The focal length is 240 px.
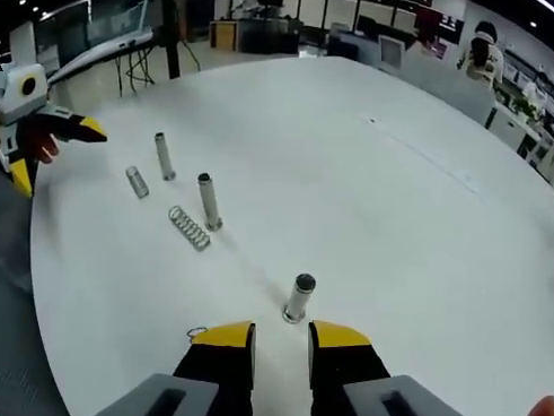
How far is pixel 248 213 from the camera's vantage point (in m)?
0.235

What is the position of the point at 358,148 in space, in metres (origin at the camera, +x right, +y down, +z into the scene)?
(0.123, -0.091, 0.341)

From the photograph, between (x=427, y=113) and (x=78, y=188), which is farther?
(x=427, y=113)

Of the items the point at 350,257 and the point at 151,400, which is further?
the point at 350,257

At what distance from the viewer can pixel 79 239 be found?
0.191m

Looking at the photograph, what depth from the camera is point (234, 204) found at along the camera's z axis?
242mm

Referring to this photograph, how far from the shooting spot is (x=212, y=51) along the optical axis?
4.292 m

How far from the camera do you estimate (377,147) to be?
1.160 ft

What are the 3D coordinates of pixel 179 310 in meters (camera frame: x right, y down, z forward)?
(-0.074, 0.077, 0.160)

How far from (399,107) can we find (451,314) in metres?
0.535

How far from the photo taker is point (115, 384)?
10.8cm

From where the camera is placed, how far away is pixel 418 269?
0.200 meters

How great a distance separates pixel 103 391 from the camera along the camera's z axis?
0.330ft

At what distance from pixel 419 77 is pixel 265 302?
1260 millimetres

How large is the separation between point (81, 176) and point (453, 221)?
517 millimetres

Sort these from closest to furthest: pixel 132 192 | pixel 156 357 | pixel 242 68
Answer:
pixel 156 357, pixel 132 192, pixel 242 68

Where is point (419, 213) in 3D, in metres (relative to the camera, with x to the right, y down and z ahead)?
(0.173, 0.004, 0.256)

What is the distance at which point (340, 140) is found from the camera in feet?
1.157

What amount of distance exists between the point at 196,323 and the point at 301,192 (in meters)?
0.170

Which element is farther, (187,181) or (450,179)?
(450,179)

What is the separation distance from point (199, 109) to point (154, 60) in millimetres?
4037

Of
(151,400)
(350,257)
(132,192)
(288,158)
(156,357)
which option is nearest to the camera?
(151,400)

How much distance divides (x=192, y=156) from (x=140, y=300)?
19.5cm
